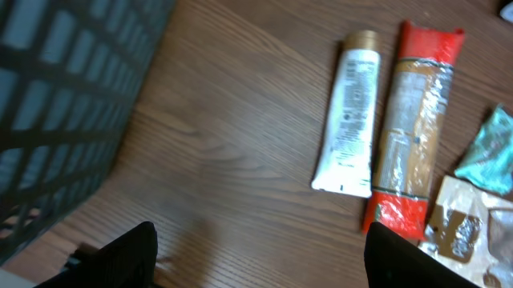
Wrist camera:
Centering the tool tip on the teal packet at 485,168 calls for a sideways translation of 32cm right.
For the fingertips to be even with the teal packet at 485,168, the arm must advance 24cm.
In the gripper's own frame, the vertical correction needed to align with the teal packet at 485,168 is 12cm down.
